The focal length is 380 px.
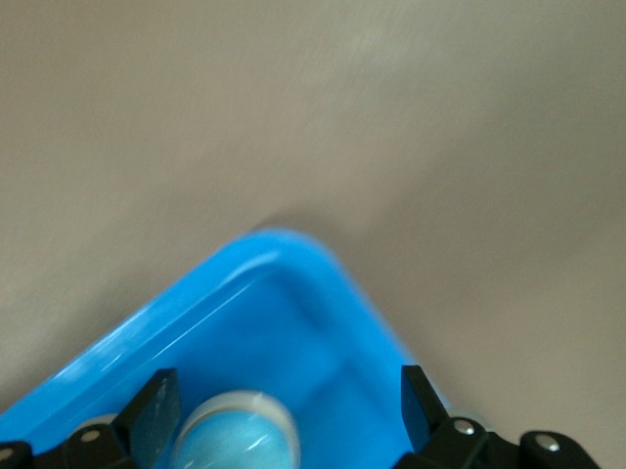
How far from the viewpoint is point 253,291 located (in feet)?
0.657

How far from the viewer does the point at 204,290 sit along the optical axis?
0.545 feet

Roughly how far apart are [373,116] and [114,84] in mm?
135

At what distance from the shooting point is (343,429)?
0.214m

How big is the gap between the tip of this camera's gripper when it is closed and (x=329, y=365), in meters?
0.051

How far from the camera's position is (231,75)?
0.196 m

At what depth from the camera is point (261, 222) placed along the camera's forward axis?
0.666ft

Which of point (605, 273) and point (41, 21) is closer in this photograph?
point (41, 21)

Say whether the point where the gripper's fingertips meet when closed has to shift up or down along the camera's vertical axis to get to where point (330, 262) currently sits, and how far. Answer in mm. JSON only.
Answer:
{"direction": "up", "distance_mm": 47}

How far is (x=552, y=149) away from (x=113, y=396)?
27.8 centimetres

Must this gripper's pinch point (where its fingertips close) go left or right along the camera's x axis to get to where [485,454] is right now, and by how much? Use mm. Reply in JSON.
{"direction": "right", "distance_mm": 54}

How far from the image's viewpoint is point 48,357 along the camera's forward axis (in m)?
0.196

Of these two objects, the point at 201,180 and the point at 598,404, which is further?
the point at 598,404

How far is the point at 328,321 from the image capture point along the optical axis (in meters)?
0.188

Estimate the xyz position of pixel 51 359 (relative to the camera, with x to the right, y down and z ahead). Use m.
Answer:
(-0.138, 0.064, 0.196)

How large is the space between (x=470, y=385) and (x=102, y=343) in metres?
0.201

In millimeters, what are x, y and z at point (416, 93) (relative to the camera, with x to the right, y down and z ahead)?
(56, -79, 207)

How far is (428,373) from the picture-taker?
221mm

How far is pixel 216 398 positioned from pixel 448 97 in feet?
0.682

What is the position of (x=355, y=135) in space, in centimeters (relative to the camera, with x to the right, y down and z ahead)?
(2.2, -5.5, 20.5)

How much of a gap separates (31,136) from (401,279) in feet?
0.678

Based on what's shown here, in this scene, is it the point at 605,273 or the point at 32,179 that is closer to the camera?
the point at 32,179

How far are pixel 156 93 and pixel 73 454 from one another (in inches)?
6.40

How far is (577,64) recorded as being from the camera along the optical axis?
8.51 inches

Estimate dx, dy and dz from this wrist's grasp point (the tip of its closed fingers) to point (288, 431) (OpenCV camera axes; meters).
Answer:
(-0.004, 0.044, 0.037)
